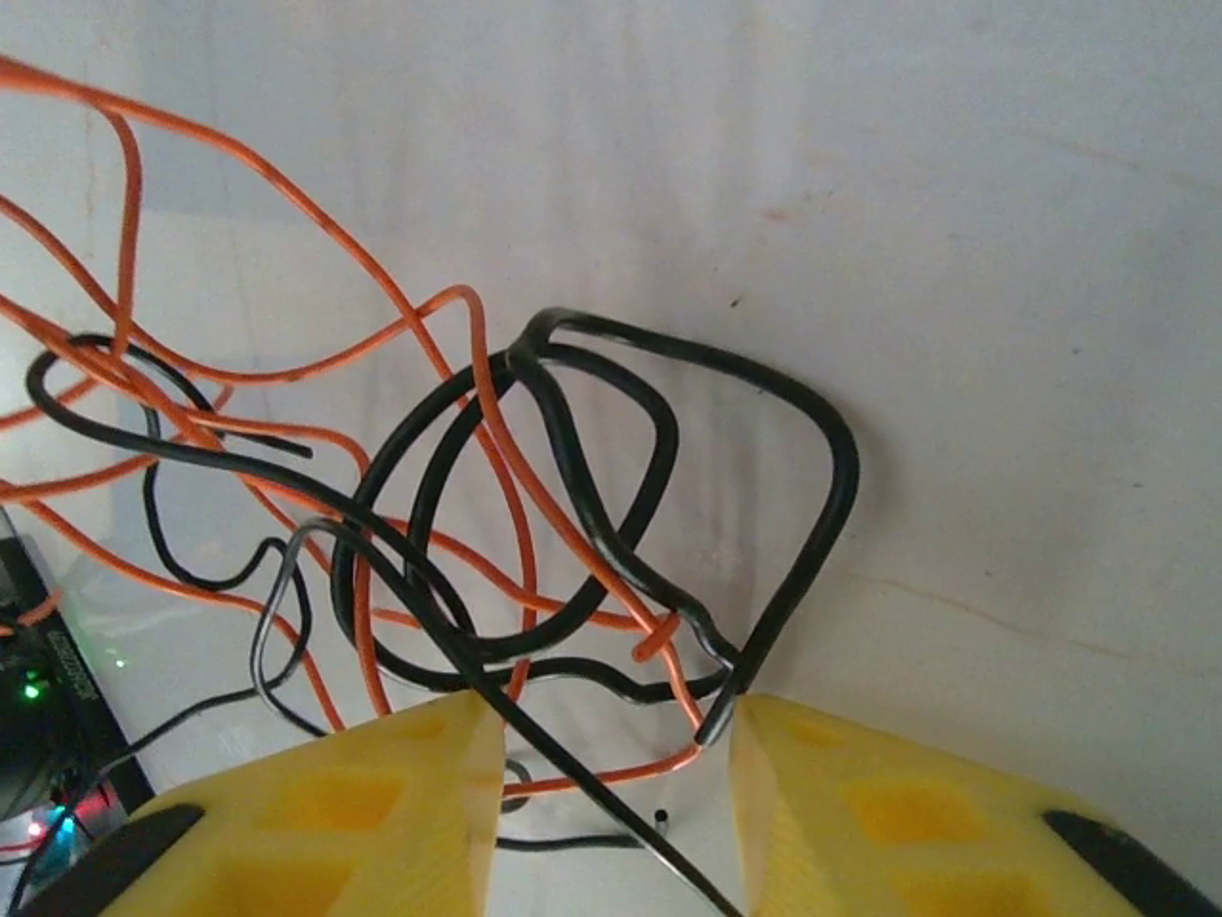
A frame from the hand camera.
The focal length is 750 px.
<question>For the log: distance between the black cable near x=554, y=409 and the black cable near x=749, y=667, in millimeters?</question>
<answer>42</answer>
